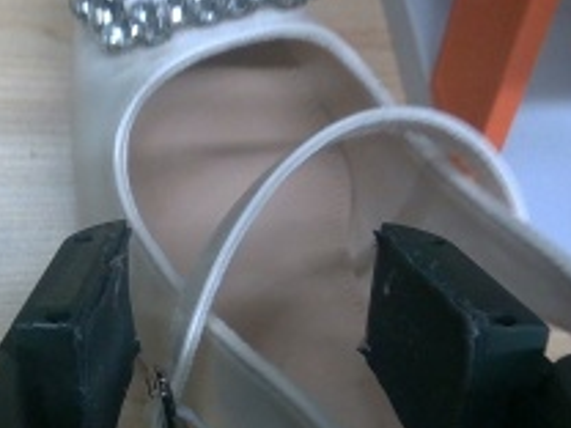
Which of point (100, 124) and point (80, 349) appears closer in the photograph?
point (80, 349)

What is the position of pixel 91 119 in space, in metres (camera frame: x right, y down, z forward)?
(-0.050, -0.024, 0.150)

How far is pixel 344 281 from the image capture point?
17.2 cm

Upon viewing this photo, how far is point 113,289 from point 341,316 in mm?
93

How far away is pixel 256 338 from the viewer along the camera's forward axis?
0.158 meters

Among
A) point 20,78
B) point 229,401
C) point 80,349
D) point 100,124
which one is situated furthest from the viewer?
point 20,78

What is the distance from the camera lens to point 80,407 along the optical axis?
0.073 m

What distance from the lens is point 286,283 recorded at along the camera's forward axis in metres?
0.167

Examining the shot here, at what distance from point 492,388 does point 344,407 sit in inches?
3.39

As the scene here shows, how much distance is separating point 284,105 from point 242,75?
0.051 feet

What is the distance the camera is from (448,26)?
18.0cm

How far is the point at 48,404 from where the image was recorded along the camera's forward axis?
0.072 m

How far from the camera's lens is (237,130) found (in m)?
0.180

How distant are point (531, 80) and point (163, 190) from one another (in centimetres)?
12.3

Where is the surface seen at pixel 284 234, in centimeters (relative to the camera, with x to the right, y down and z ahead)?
(-0.1, 0.6, 17.1)

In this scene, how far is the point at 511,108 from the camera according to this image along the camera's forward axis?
0.164 m

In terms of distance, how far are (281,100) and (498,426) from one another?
0.418 ft

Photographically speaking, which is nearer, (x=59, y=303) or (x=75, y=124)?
(x=59, y=303)

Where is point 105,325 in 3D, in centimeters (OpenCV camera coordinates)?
(-2.6, 1.6, 8.2)

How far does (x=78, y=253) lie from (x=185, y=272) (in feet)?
0.233

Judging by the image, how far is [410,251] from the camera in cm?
9.5

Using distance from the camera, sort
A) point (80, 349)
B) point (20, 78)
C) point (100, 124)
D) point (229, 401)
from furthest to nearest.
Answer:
point (20, 78)
point (100, 124)
point (229, 401)
point (80, 349)

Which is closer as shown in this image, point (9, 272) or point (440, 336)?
point (440, 336)
